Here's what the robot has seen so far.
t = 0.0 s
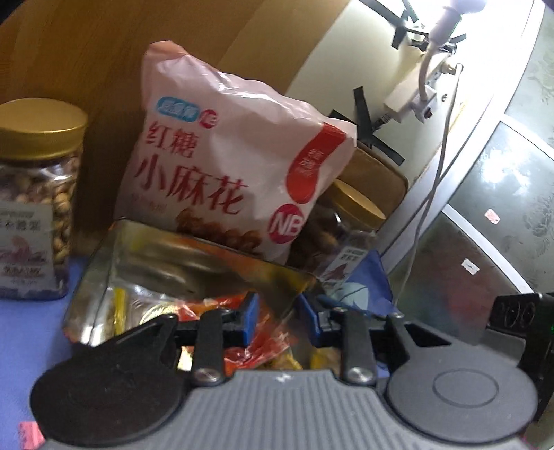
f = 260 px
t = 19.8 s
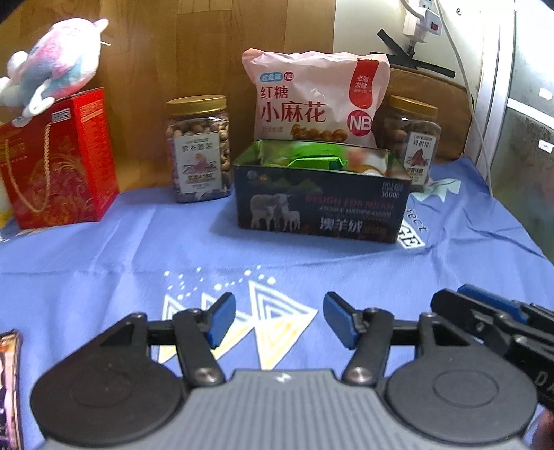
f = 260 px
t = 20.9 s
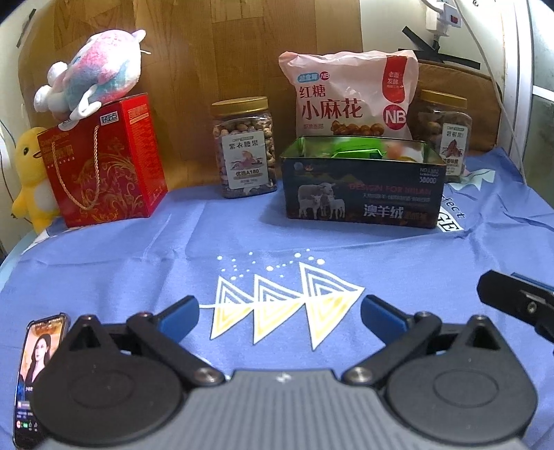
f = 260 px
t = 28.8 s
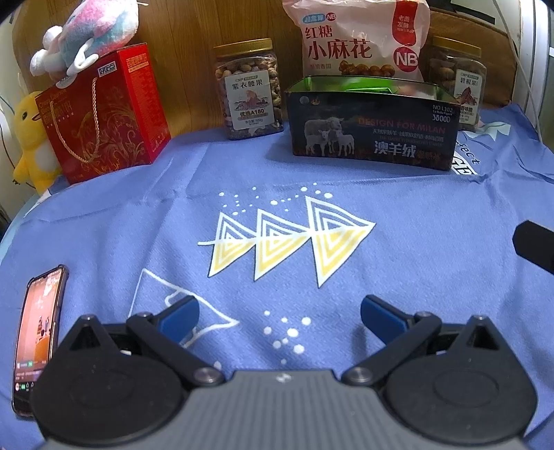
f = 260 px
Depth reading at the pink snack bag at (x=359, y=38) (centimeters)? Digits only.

29.5

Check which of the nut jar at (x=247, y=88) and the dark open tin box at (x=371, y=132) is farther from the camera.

nut jar

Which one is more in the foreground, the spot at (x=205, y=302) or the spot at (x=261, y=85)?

spot at (x=205, y=302)

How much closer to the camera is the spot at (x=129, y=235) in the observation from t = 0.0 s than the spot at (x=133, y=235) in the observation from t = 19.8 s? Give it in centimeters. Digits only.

10.5

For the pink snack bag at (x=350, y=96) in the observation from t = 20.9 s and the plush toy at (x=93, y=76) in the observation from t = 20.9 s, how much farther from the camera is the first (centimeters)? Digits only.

11.3

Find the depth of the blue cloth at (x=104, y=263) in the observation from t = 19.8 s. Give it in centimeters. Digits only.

24.5

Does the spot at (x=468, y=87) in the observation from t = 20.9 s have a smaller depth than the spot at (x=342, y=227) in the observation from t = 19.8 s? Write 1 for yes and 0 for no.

0

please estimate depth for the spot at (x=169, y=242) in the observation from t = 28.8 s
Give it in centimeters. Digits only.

21.3

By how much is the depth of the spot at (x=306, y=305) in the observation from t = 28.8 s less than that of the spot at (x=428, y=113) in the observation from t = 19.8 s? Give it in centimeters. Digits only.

18.9

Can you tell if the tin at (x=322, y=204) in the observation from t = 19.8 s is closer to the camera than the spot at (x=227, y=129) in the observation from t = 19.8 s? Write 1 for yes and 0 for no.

1

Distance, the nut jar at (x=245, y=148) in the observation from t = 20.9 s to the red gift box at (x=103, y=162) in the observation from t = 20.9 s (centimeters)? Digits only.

22.8

